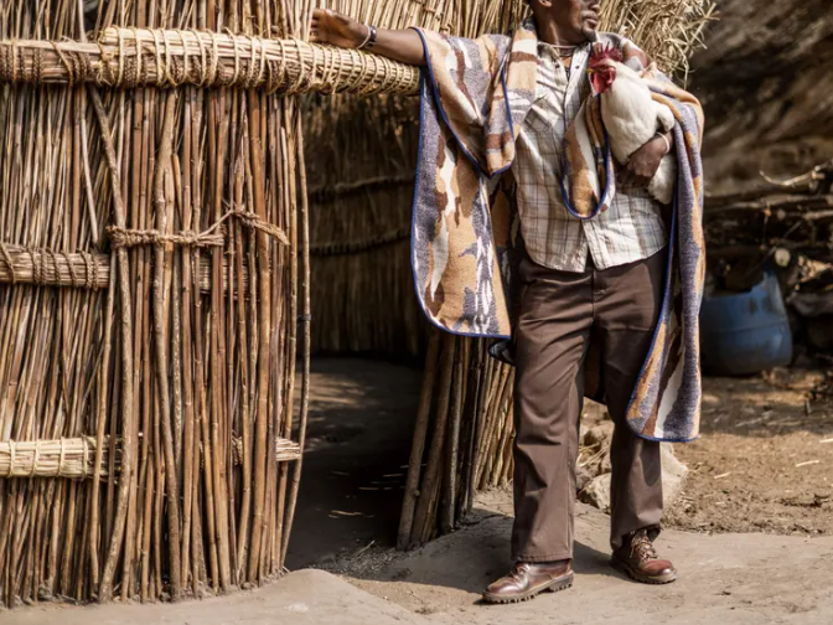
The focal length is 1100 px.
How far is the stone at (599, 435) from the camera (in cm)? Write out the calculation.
Edges: (582, 434), (612, 434)
Actual size: about 11.0 cm
Apparent size = 612 - 582 = 30 px
Distance from the camera = focal length * actual size / apparent size = 1100 * 11.0 / 30 = 403.3 cm
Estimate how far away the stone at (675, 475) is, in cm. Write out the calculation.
Edges: (666, 443), (668, 507)
Actual size: about 23.7 cm
Apparent size = sqrt((668 - 666)^2 + (507 - 443)^2) = 64 px
Distance from the camera = focal length * actual size / apparent size = 1100 * 23.7 / 64 = 407.3 cm
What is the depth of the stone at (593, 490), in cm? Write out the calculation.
Edges: (603, 473), (604, 512)
Actual size: about 12.8 cm
Apparent size = sqrt((604 - 603)^2 + (512 - 473)^2) = 39 px
Distance from the camera = focal length * actual size / apparent size = 1100 * 12.8 / 39 = 361.0 cm
